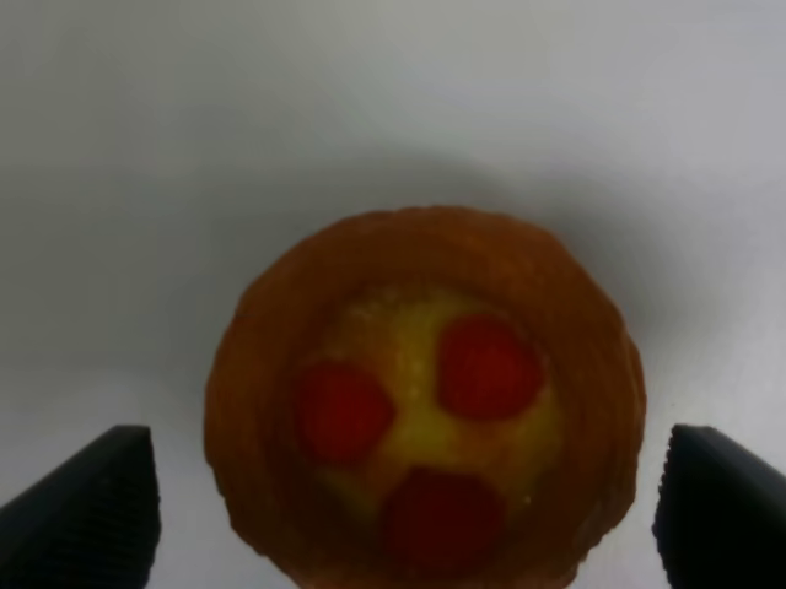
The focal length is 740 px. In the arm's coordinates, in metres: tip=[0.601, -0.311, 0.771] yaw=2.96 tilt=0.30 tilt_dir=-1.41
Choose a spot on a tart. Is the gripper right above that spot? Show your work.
Tart: pixel (423, 399)
Going straight down, the gripper lands at: (418, 488)
Error right in the image ≈ 0.000 m
Error up in the image ≈ 0.015 m
Image right, in the arm's axes = (cos(yaw), sin(yaw)) = (cos(2.96), sin(2.96)) = (-0.984, 0.181)
Image up, in the arm's axes = (-sin(yaw), cos(yaw)) = (-0.181, -0.984)
Move = error right * image right + error up * image up = 0.000 * (-0.984, 0.181) + 0.015 * (-0.181, -0.984) = (-0.003, -0.015) m
Goal = tip + move = (0.601, -0.311) + (-0.003, -0.015) = (0.598, -0.326) m
Length of the move = sqrt((-0.003)^2 + (-0.015)^2) = 0.015 m
Lined up (within 0.02 m)? 0.015 < 0.02, so yes
